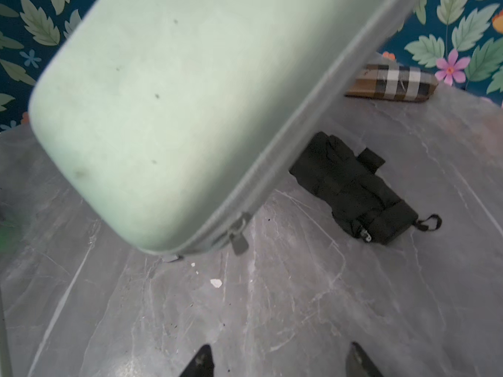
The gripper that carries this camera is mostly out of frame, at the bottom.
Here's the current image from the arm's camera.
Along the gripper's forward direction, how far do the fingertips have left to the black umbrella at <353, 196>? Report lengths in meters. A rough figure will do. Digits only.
0.19

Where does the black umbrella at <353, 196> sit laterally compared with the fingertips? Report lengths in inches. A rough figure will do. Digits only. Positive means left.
-3

